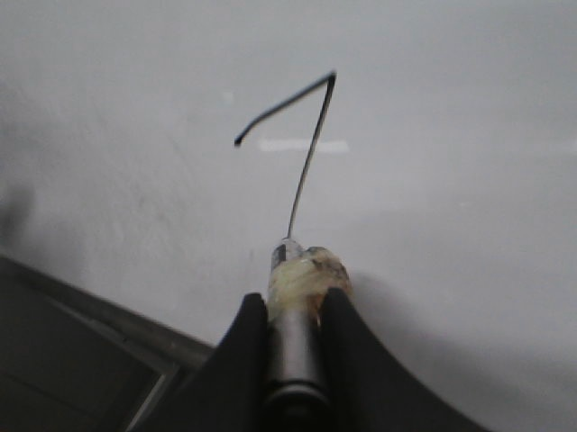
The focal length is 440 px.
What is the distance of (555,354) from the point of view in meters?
0.15

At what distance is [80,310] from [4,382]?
843 millimetres

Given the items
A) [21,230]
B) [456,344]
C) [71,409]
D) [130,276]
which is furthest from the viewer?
[71,409]

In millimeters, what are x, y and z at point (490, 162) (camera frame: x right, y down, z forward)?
(69, -15, 154)

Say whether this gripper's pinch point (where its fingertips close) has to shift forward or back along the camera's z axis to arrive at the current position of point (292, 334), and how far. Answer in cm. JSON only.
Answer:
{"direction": "back", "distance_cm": 2.0}

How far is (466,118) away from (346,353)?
0.11 m

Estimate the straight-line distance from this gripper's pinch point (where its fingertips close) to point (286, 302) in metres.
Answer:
0.01

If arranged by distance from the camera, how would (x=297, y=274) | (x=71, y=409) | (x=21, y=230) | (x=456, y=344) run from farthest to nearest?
1. (x=71, y=409)
2. (x=21, y=230)
3. (x=456, y=344)
4. (x=297, y=274)

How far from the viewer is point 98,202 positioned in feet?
1.04

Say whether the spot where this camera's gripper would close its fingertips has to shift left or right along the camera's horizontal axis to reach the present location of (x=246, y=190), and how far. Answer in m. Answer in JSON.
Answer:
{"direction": "left", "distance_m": 0.024}

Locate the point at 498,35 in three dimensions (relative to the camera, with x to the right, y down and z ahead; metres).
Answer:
(0.068, -0.056, 0.147)

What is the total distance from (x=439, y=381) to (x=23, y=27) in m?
0.37

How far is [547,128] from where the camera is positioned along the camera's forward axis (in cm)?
14.3

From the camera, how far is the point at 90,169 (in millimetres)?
316

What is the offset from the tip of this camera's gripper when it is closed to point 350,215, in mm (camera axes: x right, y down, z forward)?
(25, -28, 75)

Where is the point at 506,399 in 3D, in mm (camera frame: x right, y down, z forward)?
(80, 72, 166)

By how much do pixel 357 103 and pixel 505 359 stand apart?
112mm

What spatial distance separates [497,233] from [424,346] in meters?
0.06

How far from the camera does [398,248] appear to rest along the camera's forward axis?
0.18 m

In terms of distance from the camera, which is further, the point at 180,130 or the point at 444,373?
the point at 180,130

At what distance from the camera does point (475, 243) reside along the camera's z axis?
16.2 centimetres

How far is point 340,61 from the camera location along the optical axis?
0.597 feet

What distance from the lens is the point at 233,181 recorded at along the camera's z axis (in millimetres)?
231

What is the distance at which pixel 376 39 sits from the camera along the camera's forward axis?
0.17m

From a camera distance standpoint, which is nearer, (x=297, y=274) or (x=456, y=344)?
(x=297, y=274)

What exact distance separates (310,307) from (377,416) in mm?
46

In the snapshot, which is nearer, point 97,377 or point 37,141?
point 37,141
